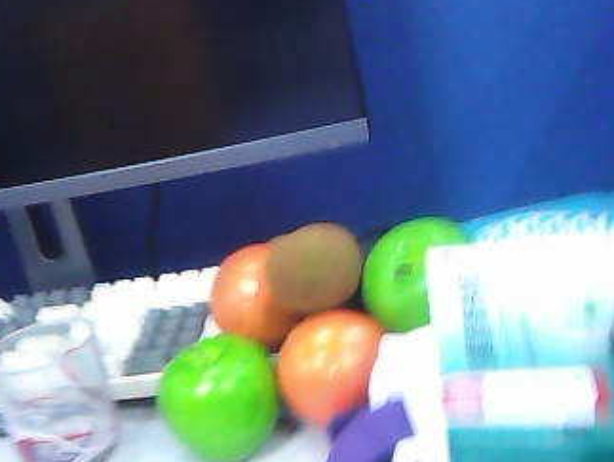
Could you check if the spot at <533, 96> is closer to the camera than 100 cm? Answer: yes
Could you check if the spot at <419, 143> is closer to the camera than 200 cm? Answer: yes
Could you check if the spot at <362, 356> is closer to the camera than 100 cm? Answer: yes
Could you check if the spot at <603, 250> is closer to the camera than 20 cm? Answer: no
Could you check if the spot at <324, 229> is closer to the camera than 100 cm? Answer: yes
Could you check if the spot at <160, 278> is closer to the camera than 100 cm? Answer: yes
